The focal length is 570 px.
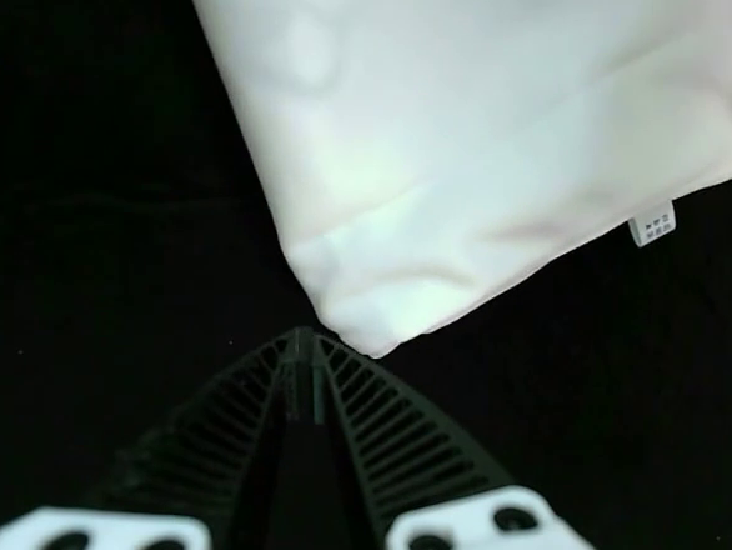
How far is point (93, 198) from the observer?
181mm

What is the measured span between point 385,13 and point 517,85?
0.152 ft

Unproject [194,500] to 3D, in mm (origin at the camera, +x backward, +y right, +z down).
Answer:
(-82, -25, 32)

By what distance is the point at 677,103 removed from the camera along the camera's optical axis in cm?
18.8

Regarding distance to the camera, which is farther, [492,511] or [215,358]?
[215,358]

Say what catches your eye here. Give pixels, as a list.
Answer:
- small white tag (651,225)

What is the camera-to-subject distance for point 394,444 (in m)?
0.096

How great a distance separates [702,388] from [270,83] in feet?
0.697

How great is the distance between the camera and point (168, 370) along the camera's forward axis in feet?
0.617

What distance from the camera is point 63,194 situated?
18.0 centimetres

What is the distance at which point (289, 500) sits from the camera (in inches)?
8.05

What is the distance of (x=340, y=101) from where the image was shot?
160 millimetres

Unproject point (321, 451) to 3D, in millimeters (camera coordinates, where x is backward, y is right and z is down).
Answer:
(-204, -16, 63)

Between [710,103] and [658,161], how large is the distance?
0.086 ft

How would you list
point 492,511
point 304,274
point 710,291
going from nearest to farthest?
1. point 492,511
2. point 304,274
3. point 710,291

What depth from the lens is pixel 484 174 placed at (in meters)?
0.177

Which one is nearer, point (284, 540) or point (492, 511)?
point (492, 511)

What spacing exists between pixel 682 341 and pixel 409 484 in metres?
0.195
